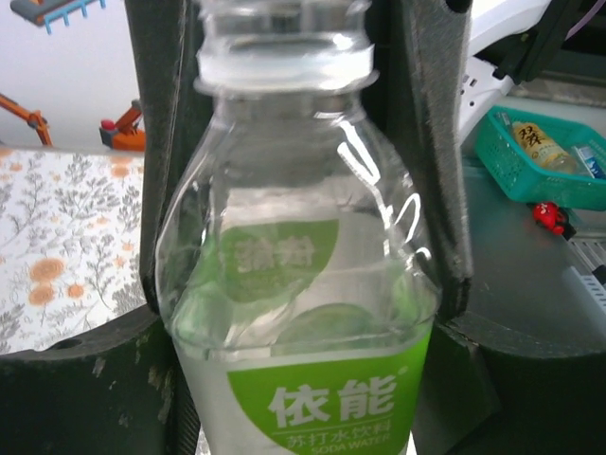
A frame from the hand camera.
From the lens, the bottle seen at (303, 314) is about 0.07 metres away.
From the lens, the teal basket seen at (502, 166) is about 0.81 metres away.
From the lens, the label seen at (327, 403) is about 0.08 metres away.
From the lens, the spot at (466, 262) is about 0.08 metres away.
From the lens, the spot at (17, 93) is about 0.65 metres away.
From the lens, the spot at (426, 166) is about 0.08 metres away.
